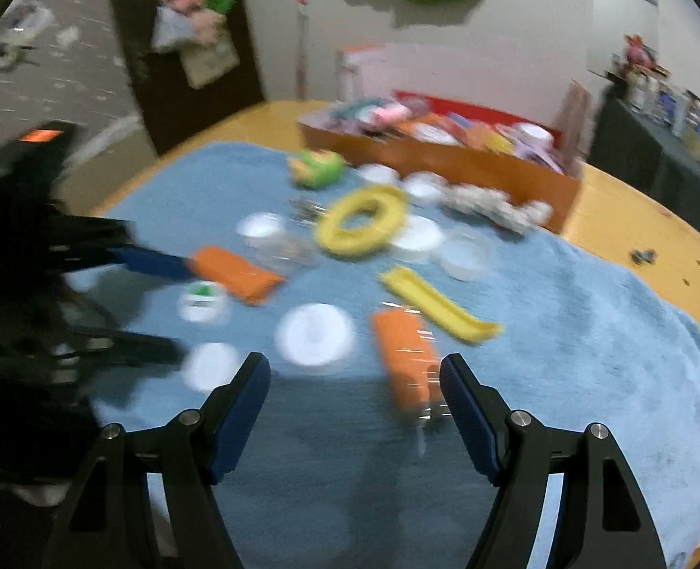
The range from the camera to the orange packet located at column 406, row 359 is 14 cm.
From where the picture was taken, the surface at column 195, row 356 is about 15 cm away.
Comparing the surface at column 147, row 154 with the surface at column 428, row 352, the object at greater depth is the surface at column 147, row 154.
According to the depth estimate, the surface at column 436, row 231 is 19 cm from the camera.
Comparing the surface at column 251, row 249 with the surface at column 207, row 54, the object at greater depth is the surface at column 207, row 54.
